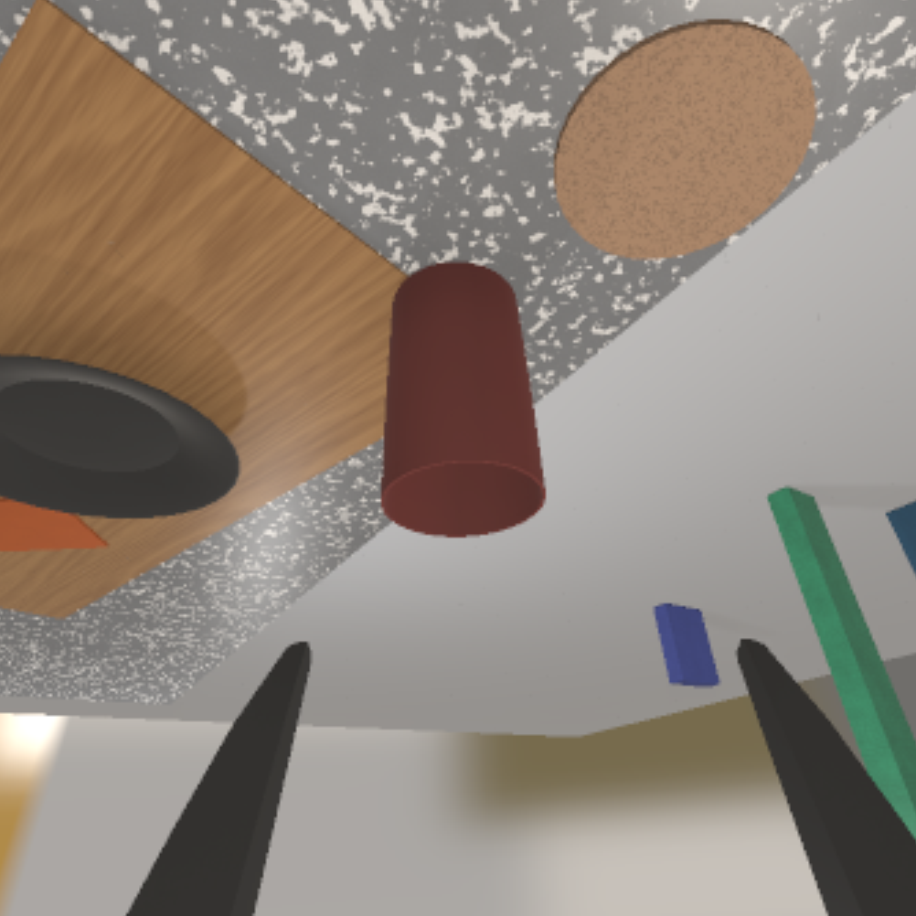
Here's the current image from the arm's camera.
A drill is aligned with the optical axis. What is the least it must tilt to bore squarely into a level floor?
approx. 59°
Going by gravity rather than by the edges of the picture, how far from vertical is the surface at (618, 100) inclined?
approx. 90°
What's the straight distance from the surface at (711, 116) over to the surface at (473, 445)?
approx. 5.7 inches
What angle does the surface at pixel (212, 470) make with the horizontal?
approx. 22°
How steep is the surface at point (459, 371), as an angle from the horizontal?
approx. 89°
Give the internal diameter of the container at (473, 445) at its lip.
approx. 2.3 inches
